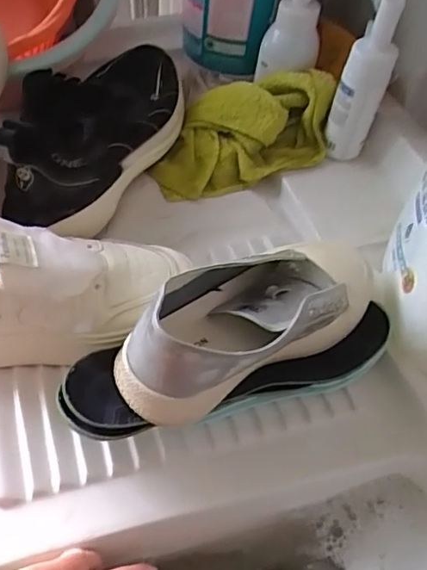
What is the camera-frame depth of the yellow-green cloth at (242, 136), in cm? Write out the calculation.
Edge pixels: (149, 170), (325, 119)
Real size across the line of sight ≈ 21.6 cm
Apparent size = sqrt((325 - 149)^2 + (170 - 119)^2) = 183 px
Focal length ≈ 560 px
Depth = focal length * real size / apparent size = 560 * 21.6 / 183 = 66.1 cm
